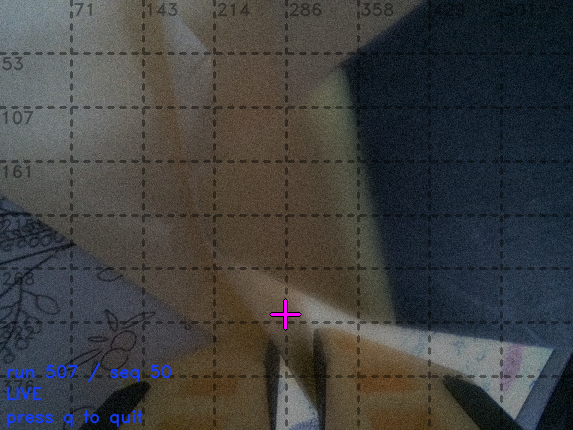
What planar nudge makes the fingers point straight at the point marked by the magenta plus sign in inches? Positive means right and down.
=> (-0.1, -0.4)
